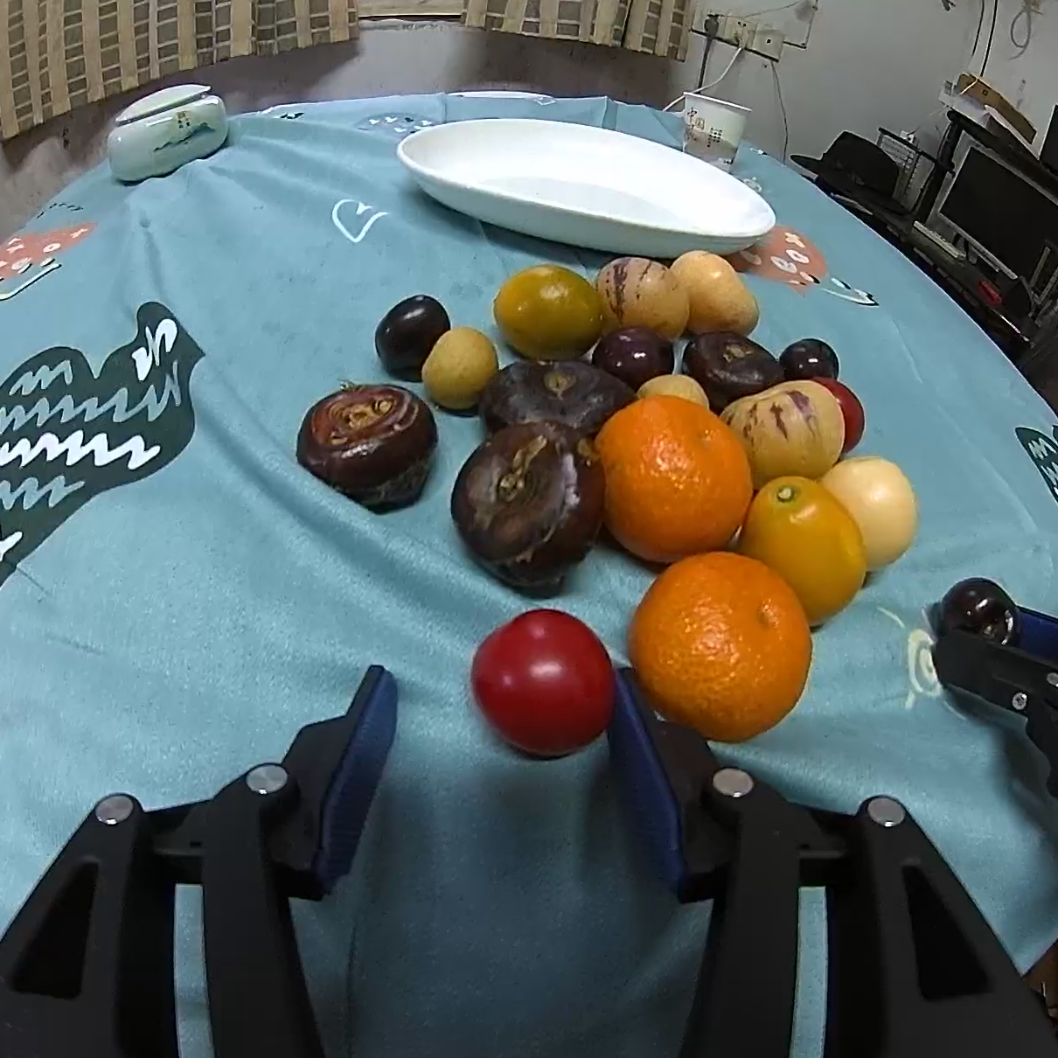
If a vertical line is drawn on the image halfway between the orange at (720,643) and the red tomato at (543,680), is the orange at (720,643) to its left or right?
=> right
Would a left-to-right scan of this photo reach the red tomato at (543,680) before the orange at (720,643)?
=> yes
